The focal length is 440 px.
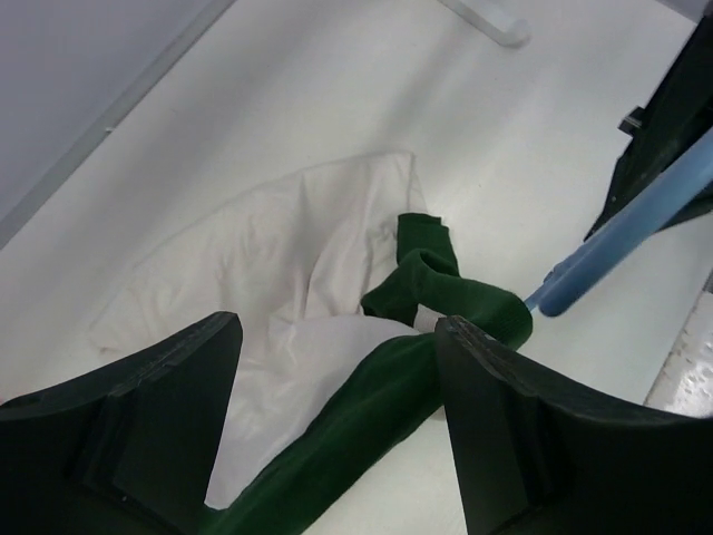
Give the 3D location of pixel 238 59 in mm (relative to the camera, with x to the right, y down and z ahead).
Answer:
(-147, -279, 562)

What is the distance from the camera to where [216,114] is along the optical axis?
1.784 ft

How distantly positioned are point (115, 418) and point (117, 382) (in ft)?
0.045

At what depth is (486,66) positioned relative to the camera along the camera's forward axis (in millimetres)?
568

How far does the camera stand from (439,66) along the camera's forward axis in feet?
1.858

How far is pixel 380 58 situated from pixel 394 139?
118 mm

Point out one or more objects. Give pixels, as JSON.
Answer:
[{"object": "hanger", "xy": [635, 234]}, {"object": "shirt", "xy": [368, 412]}]

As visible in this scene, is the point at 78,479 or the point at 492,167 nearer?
the point at 78,479

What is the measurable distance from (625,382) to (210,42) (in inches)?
25.94

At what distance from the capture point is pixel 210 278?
0.497m

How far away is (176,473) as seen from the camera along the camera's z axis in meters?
0.098

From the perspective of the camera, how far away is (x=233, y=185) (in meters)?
0.524

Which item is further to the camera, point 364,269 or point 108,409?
point 364,269

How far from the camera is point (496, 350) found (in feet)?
0.351

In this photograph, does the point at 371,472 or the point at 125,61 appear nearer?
the point at 371,472

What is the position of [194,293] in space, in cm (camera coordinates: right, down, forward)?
(-17.9, 2.2, 49.4)

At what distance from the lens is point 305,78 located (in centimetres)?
55.8

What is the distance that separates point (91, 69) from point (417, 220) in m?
0.416
